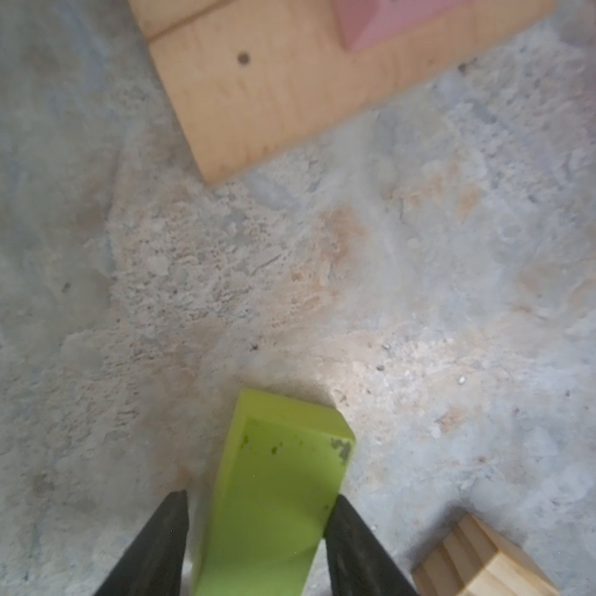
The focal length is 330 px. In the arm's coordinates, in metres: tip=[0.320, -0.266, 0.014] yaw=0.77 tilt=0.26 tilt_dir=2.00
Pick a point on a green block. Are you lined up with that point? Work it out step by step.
Green block: pixel (282, 464)
Where the gripper would land: (253, 511)
Gap right in the image: about 0.006 m
Gap up in the image: about 0.019 m
Image right, in the arm's axes = (cos(yaw), sin(yaw)) = (cos(0.77), sin(0.77)) = (0.718, 0.696)
Image up, in the arm's axes = (-sin(yaw), cos(yaw)) = (-0.696, 0.718)
Move = gap right * image right + gap up * image up = 0.006 * (0.718, 0.696) + 0.019 * (-0.696, 0.718) = (-0.009, 0.018) m
Target = tip + move = (0.320, -0.266) + (-0.009, 0.018) = (0.311, -0.248) m
Distance to move = sqrt((-0.009)^2 + 0.018^2) = 0.02012 m
Lined up (within 0.02 m)? 0.02012 >= 0.02, so no
